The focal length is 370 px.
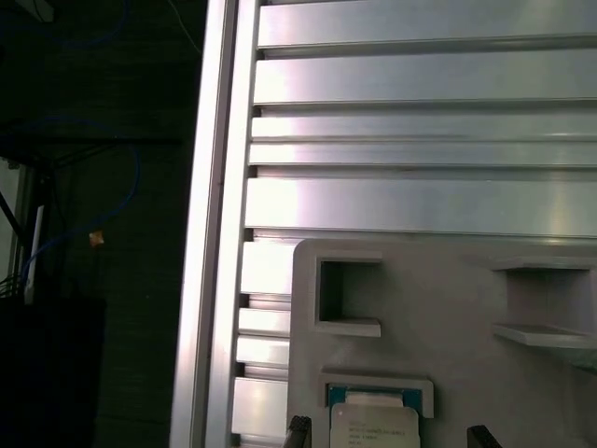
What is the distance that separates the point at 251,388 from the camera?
210 mm

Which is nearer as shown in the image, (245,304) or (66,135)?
(245,304)

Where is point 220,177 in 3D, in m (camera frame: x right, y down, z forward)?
(-0.047, -0.030, 0.222)

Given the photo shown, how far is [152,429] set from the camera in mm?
969

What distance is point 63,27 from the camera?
1110mm

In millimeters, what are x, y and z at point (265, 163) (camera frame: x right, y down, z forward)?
(-19, -38, 218)

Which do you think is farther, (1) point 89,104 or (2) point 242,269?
(1) point 89,104

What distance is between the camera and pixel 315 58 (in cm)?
22.4

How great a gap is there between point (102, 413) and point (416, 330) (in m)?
1.078

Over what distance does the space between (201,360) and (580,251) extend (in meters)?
0.219

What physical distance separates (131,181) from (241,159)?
927 mm

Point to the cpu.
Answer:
(373, 429)

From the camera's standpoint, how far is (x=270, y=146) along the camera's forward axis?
8.68 inches

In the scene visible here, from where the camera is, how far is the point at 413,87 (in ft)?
0.707

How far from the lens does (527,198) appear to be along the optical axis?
0.681 ft

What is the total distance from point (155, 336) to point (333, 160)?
92.9 cm

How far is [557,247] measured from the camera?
20.1cm
